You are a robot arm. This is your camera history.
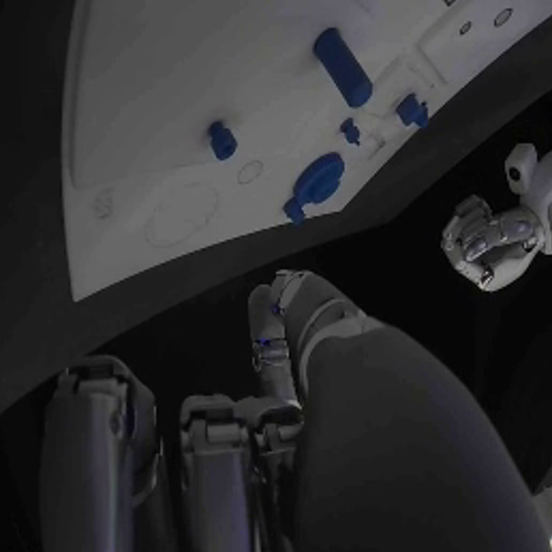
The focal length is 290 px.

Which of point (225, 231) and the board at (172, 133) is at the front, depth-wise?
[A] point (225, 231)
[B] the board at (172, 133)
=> B
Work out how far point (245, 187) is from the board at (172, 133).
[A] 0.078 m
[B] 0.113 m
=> B
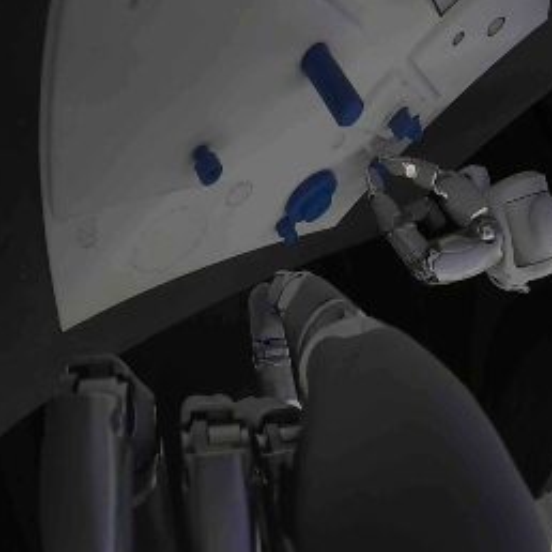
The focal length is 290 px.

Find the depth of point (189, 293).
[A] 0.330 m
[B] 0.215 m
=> A
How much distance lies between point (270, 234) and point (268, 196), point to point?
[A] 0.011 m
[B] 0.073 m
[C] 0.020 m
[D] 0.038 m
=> B
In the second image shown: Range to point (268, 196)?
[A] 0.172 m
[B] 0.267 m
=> B
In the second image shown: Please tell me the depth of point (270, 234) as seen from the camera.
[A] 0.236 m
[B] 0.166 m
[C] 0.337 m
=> C
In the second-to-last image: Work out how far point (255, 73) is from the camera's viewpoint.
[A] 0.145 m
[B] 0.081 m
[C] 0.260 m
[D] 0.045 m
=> A
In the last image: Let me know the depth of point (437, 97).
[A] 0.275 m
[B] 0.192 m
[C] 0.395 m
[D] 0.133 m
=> A
